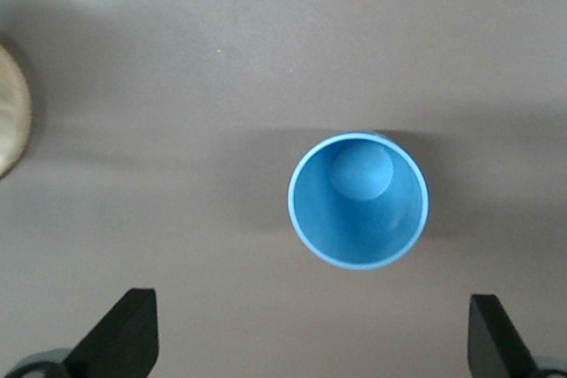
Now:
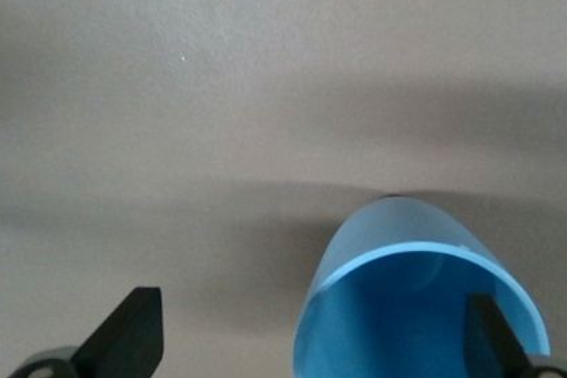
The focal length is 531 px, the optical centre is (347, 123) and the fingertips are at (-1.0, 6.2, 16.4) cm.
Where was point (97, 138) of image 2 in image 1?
[161, 106]
